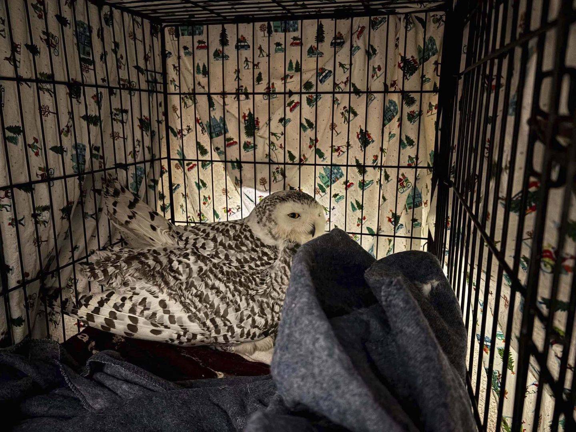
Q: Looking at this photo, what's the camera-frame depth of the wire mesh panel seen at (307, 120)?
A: Maybe 130.6 centimeters.
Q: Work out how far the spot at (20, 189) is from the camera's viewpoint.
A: The spot at (20, 189) sits about 96.4 centimeters away.
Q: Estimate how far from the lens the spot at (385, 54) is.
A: I'd say 121.7 centimeters.
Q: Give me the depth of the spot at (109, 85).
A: About 115.6 centimeters from the camera.
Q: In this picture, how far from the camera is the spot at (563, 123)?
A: 47.8 centimeters.
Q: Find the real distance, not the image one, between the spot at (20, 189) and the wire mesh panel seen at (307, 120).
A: The distance is about 64.5 centimeters.
